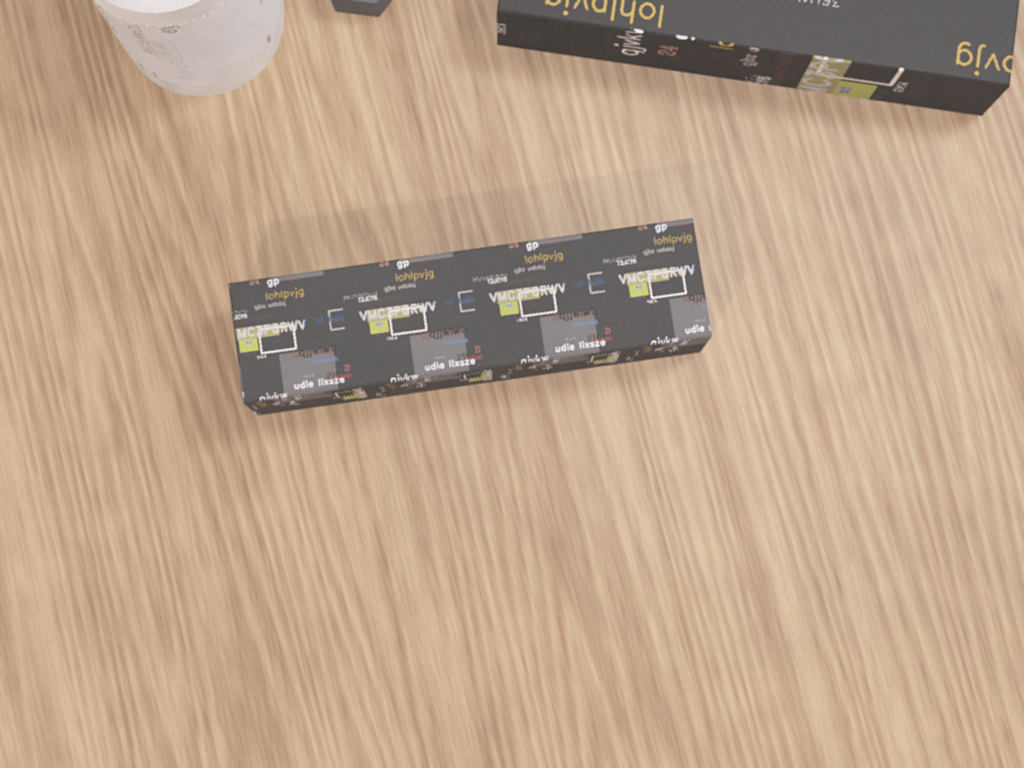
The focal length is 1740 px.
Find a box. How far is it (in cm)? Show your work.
Location: (469, 317)
Edge pixels: (237, 350), (703, 283)
Size in pixels = sqrt((703 - 237)**2 + (350 - 283)**2) = 471 px
Physical size ~ 18.0 cm
Depth = focal length * physical size / size in pixels = 1740 * 18.0 / 471 = 66.5 cm
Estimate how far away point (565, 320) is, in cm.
66.9
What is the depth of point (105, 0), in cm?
62.5
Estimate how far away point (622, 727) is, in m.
0.690
